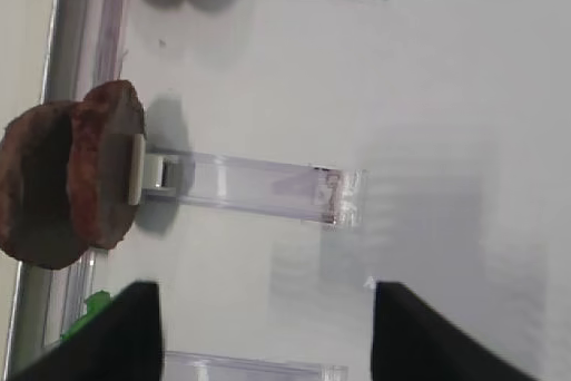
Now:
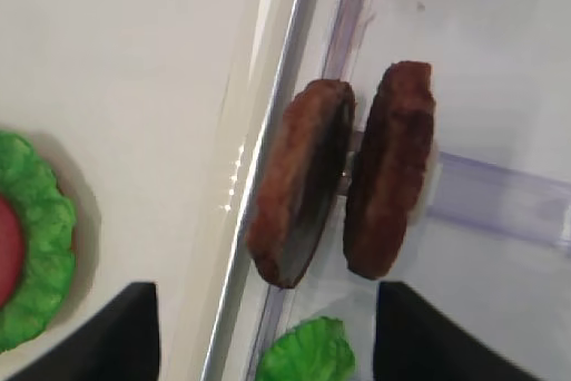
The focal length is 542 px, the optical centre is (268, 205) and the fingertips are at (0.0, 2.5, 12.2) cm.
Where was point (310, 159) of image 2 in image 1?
[21, 157]
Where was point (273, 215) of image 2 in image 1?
out of view
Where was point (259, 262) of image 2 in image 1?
out of view
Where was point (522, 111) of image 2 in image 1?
[249, 115]
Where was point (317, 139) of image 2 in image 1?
[29, 142]
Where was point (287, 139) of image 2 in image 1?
[2, 143]
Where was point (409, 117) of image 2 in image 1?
[83, 115]
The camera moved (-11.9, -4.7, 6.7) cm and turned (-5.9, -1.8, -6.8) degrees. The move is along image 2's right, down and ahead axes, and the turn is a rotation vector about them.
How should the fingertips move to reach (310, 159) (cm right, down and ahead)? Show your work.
In image 1: (21, 157)
Lens distortion: small
Without the rotation = (21, 157) rotated by (5.9, 1.8, 6.8) degrees = (48, 73)
Shift in x = 48 - 310 = -262 px
Pixels from centre = 48 - 268 = -220 px
Depth = (focal length × move right - pixels from centre × move ahead) / shift = (542 × (-11.9) - (-220) × 6.7) / (-262) = (-6449.8 - (-1474)) / (-262) = -4975.8 / (-262) = 19.0 cm
Right of the camera = (x - centre x) × depth / focal length = (310 - 268) × 19.0 / 542 = 1.5 cm
Down from the camera = (y - centre y) × depth / focal length = (159 - 205) × 19.0 / 542 = -1.6 cm
Offset = (right, down, depth) - fingertips = (1.5, -1.6, 19.0) - (0.0, 2.5, 12.2) = (1.5, -4.1, 6.8) cm
Would the fingertips close on that exact spot? no
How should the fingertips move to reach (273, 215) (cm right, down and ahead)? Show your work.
In image 1: out of view, so can't triangulate
Estimated depth ≈ 19.2 cm
Right of the camera = (x - centre x) × depth / focal length = (273 - 268) × 19.2 / 542 = 0.2 cm
Down from the camera = (y - centre y) × depth / focal length = (215 - 205) × 19.2 / 542 = 0.4 cm
Offset = (right, down, depth) - fingertips = (0.2, 0.4, 19.2) - (0.0, 2.5, 12.2) = (0.2, -2.1, 7.0) cm
Would the fingertips close on that exact spot? no
